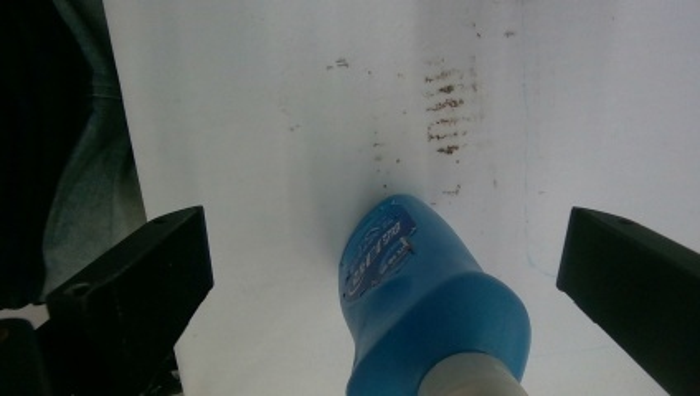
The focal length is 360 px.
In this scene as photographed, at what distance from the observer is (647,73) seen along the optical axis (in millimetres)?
273

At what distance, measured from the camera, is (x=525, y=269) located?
299 mm

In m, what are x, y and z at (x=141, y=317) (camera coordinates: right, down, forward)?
(-0.040, 0.023, 0.069)

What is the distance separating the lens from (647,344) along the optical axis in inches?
2.87

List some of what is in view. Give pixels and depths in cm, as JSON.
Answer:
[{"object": "bottle", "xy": [421, 304], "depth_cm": 13.3}, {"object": "smudges", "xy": [444, 104], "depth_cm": 27.2}]

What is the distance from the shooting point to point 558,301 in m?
0.306

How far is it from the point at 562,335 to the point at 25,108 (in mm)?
511

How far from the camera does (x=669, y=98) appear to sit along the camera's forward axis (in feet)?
0.910

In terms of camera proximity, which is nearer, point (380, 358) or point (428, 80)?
point (380, 358)

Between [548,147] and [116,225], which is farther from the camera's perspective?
[116,225]

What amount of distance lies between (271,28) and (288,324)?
9.15 inches

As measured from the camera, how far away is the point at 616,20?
26.5cm

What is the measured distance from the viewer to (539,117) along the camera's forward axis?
277 millimetres

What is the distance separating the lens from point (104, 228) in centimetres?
35.6

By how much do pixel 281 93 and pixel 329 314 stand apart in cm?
18.2

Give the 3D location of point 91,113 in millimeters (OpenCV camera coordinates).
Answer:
(-259, -85, 358)

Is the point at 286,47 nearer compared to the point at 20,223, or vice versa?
the point at 286,47

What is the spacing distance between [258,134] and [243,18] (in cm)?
8.2
